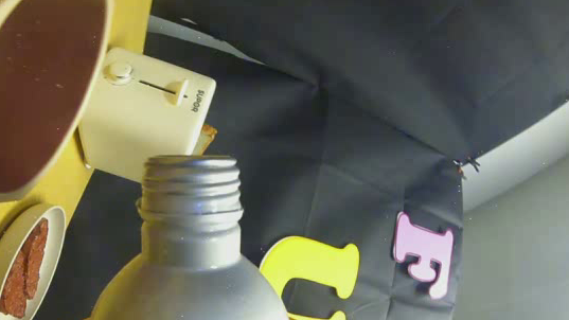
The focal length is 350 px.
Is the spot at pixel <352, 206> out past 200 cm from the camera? No
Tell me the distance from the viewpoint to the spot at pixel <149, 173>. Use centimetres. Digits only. 9.0
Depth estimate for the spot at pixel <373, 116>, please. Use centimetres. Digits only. 116.6
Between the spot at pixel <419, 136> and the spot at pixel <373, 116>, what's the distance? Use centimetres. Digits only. 22.0
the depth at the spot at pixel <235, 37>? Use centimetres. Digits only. 91.2
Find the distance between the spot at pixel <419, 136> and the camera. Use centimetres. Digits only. 123.5
